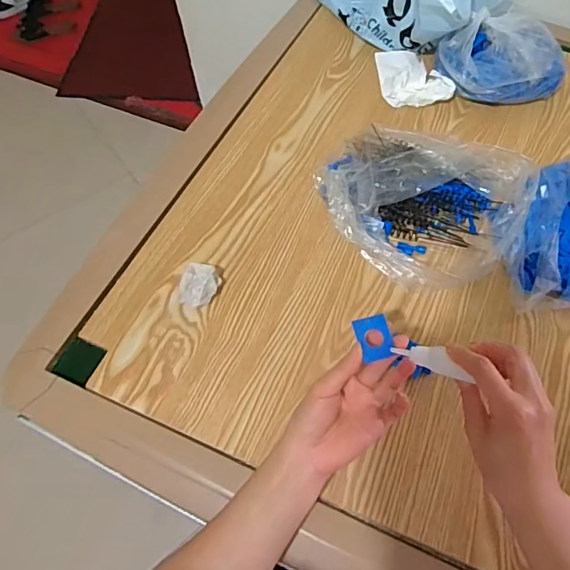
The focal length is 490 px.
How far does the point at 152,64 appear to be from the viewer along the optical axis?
2.023m

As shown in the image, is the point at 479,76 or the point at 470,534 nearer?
the point at 470,534

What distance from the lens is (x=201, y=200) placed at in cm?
66.9

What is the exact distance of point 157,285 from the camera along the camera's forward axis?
619 millimetres

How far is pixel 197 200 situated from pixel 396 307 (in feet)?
0.985

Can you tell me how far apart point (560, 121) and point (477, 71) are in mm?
163

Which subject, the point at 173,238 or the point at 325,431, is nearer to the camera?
the point at 325,431

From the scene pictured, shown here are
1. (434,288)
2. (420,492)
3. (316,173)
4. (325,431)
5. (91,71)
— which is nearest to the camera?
(325,431)

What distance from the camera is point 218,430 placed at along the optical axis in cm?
54.7

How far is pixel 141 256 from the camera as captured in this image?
2.098ft

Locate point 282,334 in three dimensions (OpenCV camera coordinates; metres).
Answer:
(0.000, 0.054, 0.585)

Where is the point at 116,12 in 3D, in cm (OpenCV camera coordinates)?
(-75.0, -121.7, 214.0)

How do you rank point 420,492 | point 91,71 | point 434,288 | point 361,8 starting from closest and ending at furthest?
point 420,492
point 434,288
point 361,8
point 91,71

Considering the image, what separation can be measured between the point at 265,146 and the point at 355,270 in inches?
9.31

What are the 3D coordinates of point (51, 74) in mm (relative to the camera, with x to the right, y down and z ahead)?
(-909, -839, 1961)

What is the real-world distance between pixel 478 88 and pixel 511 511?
0.564 metres

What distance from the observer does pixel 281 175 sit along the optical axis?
681mm

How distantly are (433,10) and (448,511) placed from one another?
62.8 cm

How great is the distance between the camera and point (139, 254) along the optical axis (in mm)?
640

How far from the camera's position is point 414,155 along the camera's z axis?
614 mm

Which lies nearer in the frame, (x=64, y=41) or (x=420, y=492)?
(x=420, y=492)

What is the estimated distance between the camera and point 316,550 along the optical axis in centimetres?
50.3

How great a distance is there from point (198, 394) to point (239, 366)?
50 mm
